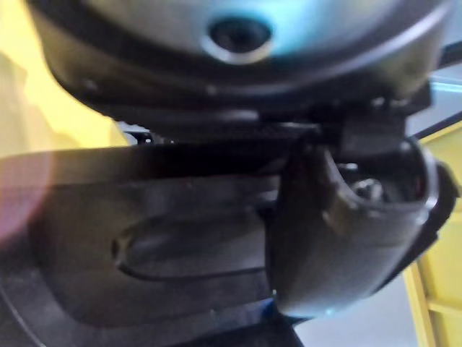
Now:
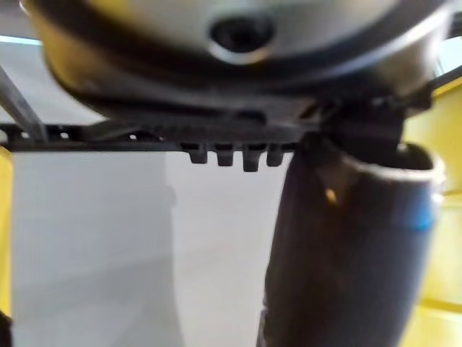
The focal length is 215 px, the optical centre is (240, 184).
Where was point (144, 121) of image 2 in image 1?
on the gripper
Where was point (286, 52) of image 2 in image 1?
moved
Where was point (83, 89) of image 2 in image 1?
on the gripper
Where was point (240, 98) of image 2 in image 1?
on the gripper
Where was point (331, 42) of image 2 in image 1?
moved
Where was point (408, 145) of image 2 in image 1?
on the gripper
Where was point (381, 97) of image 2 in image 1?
on the gripper
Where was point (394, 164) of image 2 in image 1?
on the gripper
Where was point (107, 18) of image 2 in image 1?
on the gripper
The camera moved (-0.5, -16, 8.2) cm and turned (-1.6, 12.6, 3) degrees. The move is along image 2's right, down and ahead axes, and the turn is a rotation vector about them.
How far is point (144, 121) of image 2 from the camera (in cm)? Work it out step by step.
Same point in image 1: it moves with the camera, so can't triangulate
Estimated depth: about 5.8 cm
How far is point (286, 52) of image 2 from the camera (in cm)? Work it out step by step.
Same point in image 1: it moved, so can't triangulate
Estimated depth: about 4.3 cm
